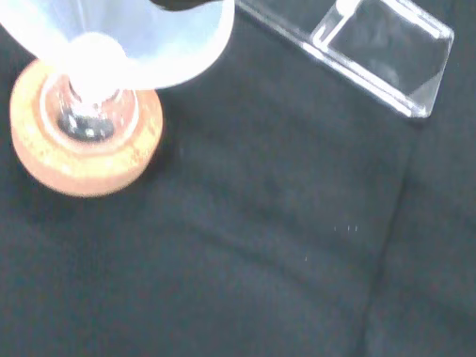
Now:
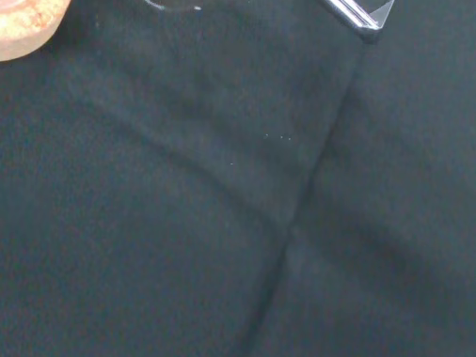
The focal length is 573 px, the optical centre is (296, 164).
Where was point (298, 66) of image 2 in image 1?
[356, 160]
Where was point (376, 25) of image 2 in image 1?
[425, 112]
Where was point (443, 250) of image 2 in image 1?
out of view
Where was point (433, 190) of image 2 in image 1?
out of view
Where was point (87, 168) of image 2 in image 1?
[183, 277]
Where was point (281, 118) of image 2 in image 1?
[346, 210]
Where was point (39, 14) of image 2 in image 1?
[137, 151]
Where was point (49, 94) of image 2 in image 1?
[147, 216]
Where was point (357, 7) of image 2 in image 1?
[406, 98]
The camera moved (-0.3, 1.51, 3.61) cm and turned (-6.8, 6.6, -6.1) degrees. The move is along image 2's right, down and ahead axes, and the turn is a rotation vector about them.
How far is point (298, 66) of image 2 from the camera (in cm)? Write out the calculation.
In image 1: (356, 160)
Lens distortion: small
Without the rotation = (356, 160) rotated by (6.8, -6.6, 6.1) degrees = (294, 95)
Disparity in y = 95 - 66 = 29 px
Pixels from centre = 95 - 164 = -69 px
Depth = (focal length * move down - pixels from centre * move ahead) / disparity = (573 * 1.51 - (-69) * 3.61) / 29 = (865.23 - (-249.09)) / 29 = 1114.32 / 29 = 38.4 cm
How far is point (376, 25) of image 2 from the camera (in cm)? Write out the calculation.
In image 1: (425, 112)
Lens distortion: small
Without the rotation = (425, 112) rotated by (6.8, -6.6, 6.1) degrees = (367, 55)
Disparity in y = 55 - 25 = 30 px
Pixels from centre = 55 - 164 = -109 px
Depth = (focal length * move down - pixels from centre * move ahead) / disparity = (573 * 1.51 - (-109) * 3.61) / 30 = (865.23 - (-393.49)) / 30 = 1258.72 / 30 = 42.0 cm
